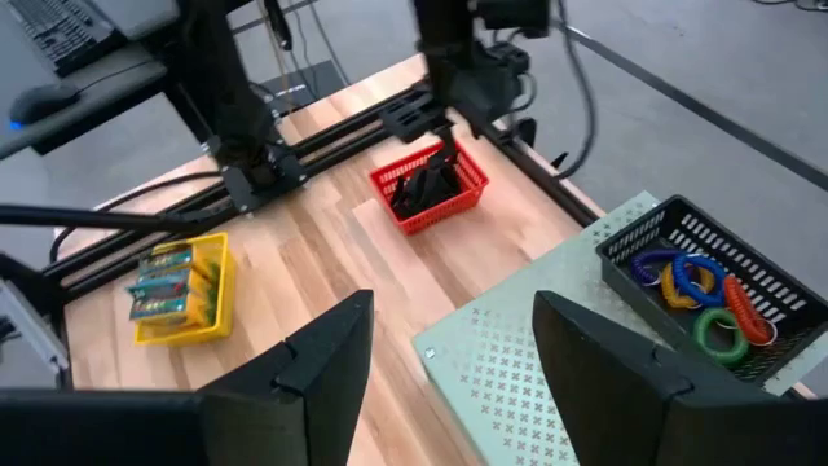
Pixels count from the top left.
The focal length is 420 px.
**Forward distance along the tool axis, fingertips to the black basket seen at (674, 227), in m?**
0.303 m

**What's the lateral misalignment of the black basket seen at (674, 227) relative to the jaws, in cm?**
right 25.2 cm

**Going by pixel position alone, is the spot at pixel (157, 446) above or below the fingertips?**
below

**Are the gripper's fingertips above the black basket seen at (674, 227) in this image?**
no

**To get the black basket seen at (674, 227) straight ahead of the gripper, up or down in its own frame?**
down

